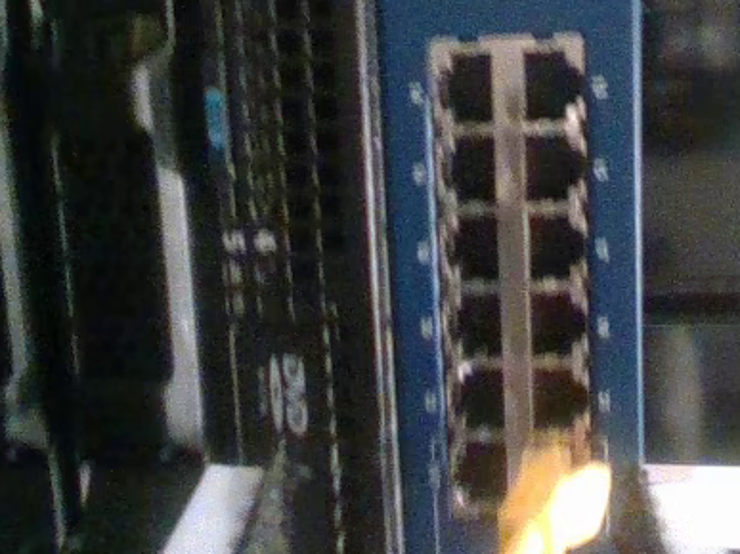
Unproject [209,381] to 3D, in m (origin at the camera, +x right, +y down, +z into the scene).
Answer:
(-0.028, 0.018, 0.206)

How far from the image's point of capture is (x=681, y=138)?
211.2 centimetres

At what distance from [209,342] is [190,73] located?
46 mm

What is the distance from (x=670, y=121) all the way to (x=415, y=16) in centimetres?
201.1

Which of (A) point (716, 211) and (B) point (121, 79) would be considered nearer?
(B) point (121, 79)

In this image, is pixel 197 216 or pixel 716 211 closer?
pixel 197 216

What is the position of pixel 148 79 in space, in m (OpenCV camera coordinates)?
(-0.036, -0.033, 0.195)

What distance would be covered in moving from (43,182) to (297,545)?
0.077 meters

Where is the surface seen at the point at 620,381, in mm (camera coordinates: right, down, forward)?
(44, 18, 203)

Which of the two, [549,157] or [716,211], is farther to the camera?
[716,211]

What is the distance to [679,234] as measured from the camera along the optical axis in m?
2.131

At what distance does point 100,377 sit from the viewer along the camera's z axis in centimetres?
20.8

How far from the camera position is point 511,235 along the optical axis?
200 mm

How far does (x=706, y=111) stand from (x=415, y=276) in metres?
2.018

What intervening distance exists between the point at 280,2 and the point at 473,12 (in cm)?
3.2

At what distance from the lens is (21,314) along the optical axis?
20.8 centimetres

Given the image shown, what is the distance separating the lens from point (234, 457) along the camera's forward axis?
20.8 centimetres

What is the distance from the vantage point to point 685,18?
208.5cm

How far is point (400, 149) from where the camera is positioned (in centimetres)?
20.0

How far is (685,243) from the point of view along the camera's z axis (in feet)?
6.992

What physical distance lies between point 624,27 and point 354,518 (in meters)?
0.096
